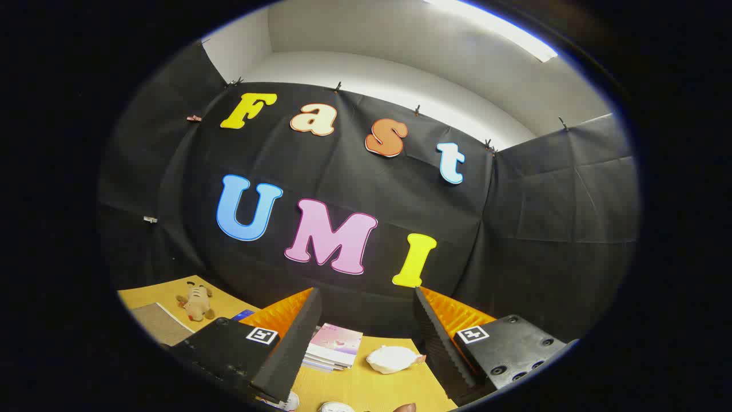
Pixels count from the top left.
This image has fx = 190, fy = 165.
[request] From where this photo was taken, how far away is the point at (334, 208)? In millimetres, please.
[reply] Depth: 791 mm.
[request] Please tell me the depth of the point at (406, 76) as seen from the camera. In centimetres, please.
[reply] Close to 110.8 cm.
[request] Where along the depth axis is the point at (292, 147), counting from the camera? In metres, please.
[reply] 0.800 m or so.
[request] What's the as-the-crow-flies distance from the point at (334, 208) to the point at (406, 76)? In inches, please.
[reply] They're about 53.4 in apart.
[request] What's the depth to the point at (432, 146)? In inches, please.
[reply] Estimated at 36.9 in.
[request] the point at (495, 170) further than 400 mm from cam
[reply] Yes
